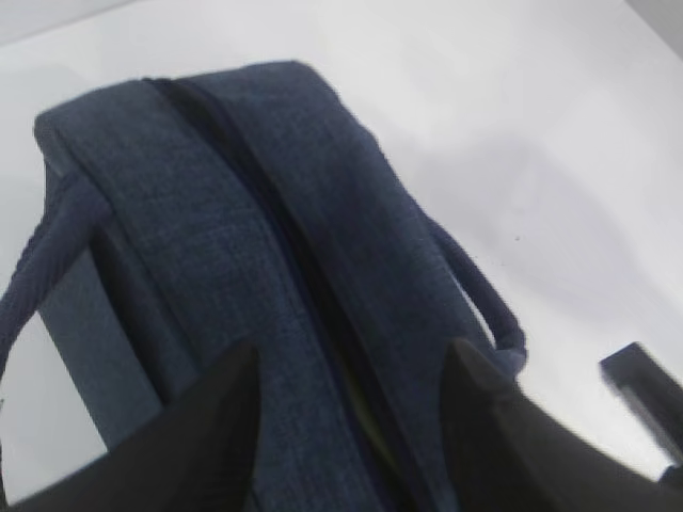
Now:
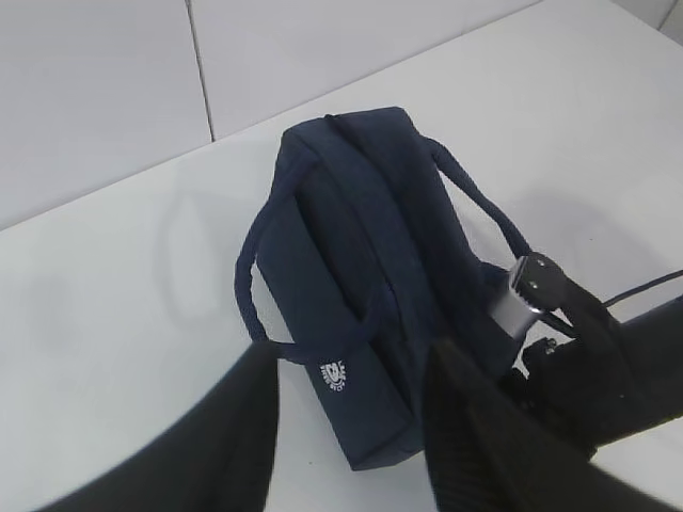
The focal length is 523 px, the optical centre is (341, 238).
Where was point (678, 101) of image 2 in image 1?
[604, 53]
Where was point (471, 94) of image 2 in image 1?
[376, 17]
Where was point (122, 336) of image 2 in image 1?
out of view
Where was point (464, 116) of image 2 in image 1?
[368, 51]
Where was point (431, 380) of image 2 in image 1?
on the gripper
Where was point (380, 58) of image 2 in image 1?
out of view
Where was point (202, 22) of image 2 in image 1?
out of view
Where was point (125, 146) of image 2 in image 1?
out of view
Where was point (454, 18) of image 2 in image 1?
out of view
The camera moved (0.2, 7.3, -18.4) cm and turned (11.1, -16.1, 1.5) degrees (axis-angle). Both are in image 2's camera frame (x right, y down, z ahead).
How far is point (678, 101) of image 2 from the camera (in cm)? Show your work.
Match in image 1: (604, 53)
Lens distortion: small
Without the rotation = (604, 53) rotated by (-11.1, 16.1, -1.5) degrees = (797, 126)
Parallax in x = 797 − 678 = 119 px
Pixels from centre = 797 − 341 = 456 px
Depth = (focal length × move right − pixels from centre × move ahead) ÷ parallax = (523 × 0.2 − 456 × (-18.4)) ÷ 119 = (104.6 − (-8390.4)) ÷ 119 = 8495 ÷ 119 = 71.4 cm
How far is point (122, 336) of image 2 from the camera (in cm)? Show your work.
Match in image 1: out of view, so can't triangulate
Estimated depth ≈ 45.9 cm
